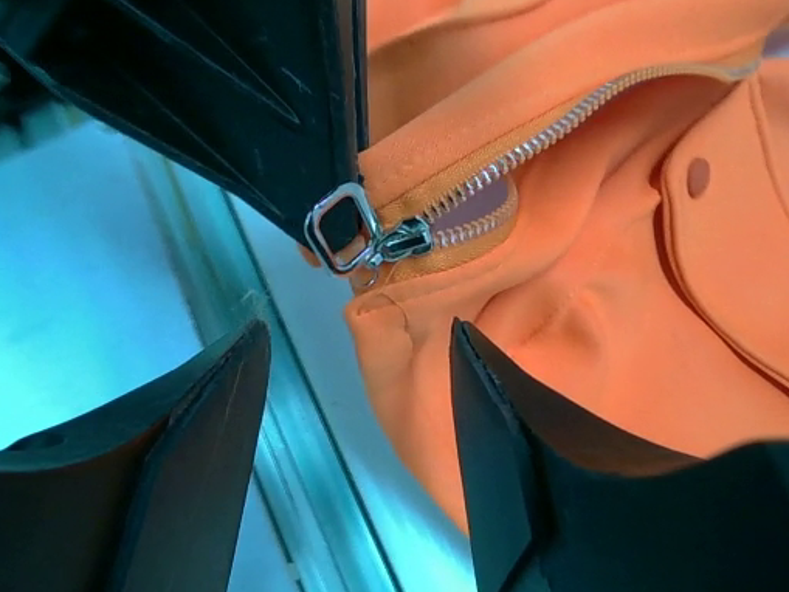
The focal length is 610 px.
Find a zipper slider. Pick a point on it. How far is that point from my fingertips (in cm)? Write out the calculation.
Where the fingertips would meet: pixel (357, 335), depth ≈ 14.9 cm
Zipper slider: pixel (388, 247), depth ≈ 14.7 cm
Ahead = object depth - fingertip depth = 14.7 - 14.9 = -0.2 cm
Right of the fingertips ≈ 0.8 cm
Down from the fingertips ≈ -2.2 cm
Total distance = sqrt(ahead^2 + right^2 + down^2) = sqrt((-0.2)^2 + 0.8^2 + (-2.2)^2) = 2.3 cm
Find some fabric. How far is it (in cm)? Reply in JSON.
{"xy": [681, 275], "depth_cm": 25.0}
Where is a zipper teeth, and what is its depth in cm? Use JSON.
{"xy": [611, 89], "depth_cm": 15.9}
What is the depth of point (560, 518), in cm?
6.0
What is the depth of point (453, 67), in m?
0.18
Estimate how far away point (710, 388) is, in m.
0.25
